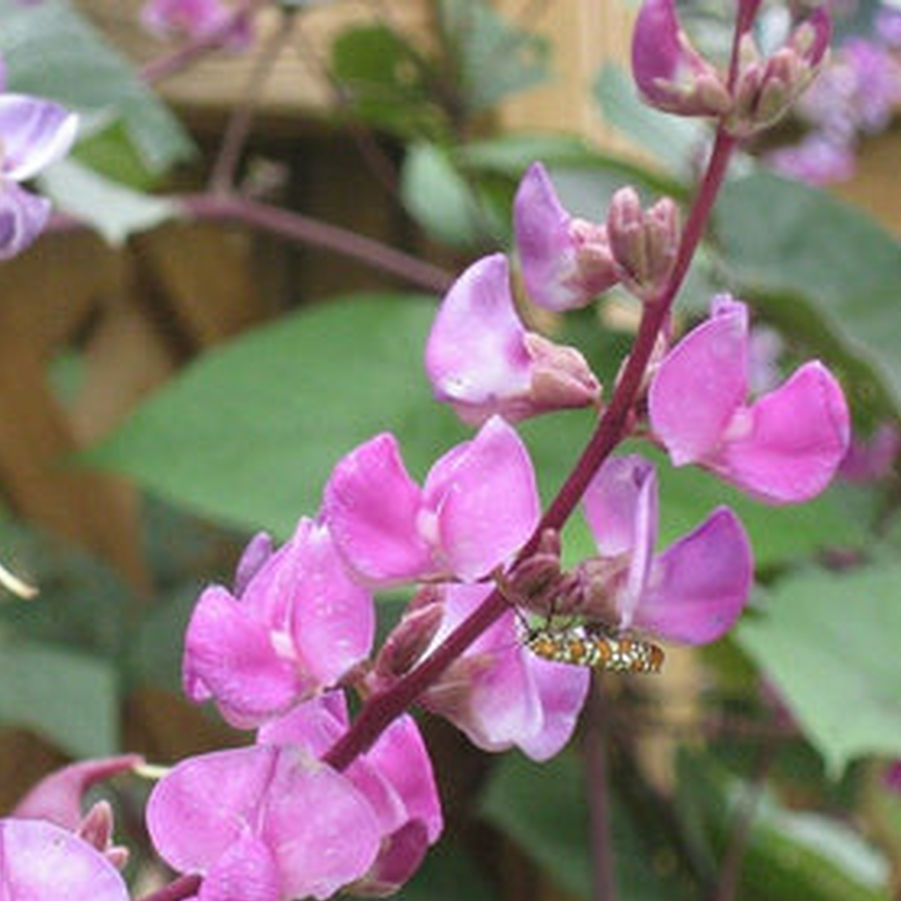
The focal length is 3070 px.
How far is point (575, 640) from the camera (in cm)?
35.5
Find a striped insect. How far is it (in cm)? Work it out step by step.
Position in the image: (594, 646)
Edge pixels: (526, 636), (662, 659)
Size in the image = √((662 − 526)² + (659 − 636)²) = 138 px
True size ≈ 1.6 cm
Depth = focal length × true size ÷ size in the image = 3070 × 1.6 ÷ 138 = 35.6 cm
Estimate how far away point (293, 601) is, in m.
0.364
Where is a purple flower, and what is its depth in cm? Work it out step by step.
Position in the image: (260, 841)
Edge pixels: (179, 870), (367, 802)
Size in the image = √((367 − 179)² + (870 − 802)²) = 200 px
True size ≈ 2.3 cm
Depth = focal length × true size ÷ size in the image = 3070 × 2.3 ÷ 200 = 35.3 cm
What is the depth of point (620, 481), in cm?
36.3
